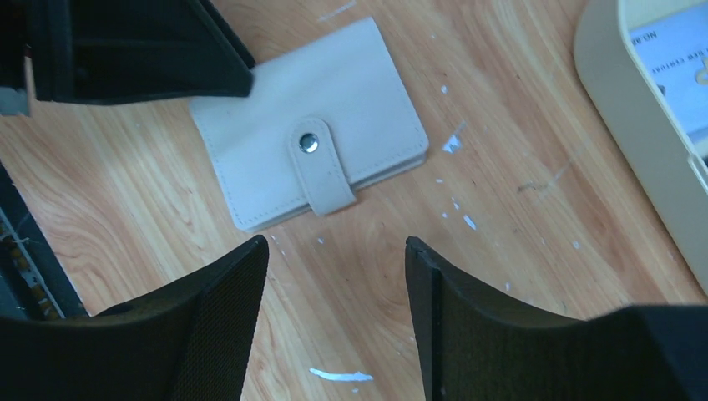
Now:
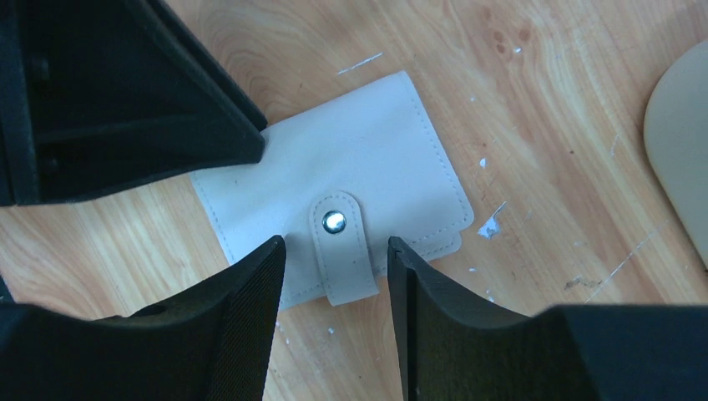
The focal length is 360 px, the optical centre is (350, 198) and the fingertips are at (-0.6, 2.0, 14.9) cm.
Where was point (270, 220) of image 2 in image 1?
[257, 145]
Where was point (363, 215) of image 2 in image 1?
[333, 135]
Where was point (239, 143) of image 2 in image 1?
[230, 75]
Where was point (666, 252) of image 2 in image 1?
[598, 156]
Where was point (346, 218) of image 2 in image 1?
[318, 138]
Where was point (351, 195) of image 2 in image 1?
[322, 120]
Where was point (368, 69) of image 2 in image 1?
[344, 15]
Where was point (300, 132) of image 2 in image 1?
[283, 70]
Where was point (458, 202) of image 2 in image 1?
[415, 130]
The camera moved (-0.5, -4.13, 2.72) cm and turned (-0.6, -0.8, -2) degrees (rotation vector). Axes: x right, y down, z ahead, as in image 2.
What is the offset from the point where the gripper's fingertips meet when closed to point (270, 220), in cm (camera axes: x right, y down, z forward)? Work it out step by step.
Match in image 1: (257, 145)
Lens distortion: small
Without the rotation = (257, 145) rotated by (0.6, 0.8, 2) degrees = (264, 138)
Parallax in y = 138 - 220 = -82 px
Pixels from centre = 138 - 198 = -60 px
Depth = (focal length · move down - pixels from centre · move ahead) / parallax = (360 · (-4.13) - (-60) · 2.72) / (-82) = (-1486.8 - (-163.2)) / (-82) = -1323.6 / (-82) = 16.1 cm
Right of the camera = (x - centre x) · depth / focal length = (270 - 350) · 16.1 / 360 = -3.6 cm
Down from the camera = (y - centre y) · depth / focal length = (220 - 198) · 16.1 / 360 = 1.0 cm
Offset = (right, down, depth) - fingertips = (-3.6, 1.0, 16.1) - (-0.6, 2.0, 14.9) = (-3.0, -1.0, 1.2) cm
Between the fingers? no
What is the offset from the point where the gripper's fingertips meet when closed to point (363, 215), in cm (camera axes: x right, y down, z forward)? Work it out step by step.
Match in image 1: (333, 135)
Lens distortion: small
Without the rotation = (333, 135) rotated by (0.6, 0.8, 2) degrees = (340, 131)
Parallax in y = 131 - 215 = -84 px
Pixels from centre = 131 - 198 = -67 px
Depth = (focal length · move down - pixels from centre · move ahead) / parallax = (360 · (-4.13) - (-67) · 2.72) / (-84) = (-1486.8 - (-182.24)) / (-84) = -1304.56 / (-84) = 15.5 cm
Right of the camera = (x - centre x) · depth / focal length = (363 - 350) · 15.5 / 360 = 0.6 cm
Down from the camera = (y - centre y) · depth / focal length = (215 - 198) · 15.5 / 360 = 0.7 cm
Offset = (right, down, depth) - fingertips = (0.6, 0.7, 15.5) - (-0.6, 2.0, 14.9) = (1.2, -1.3, 0.6) cm
Between the fingers? maybe
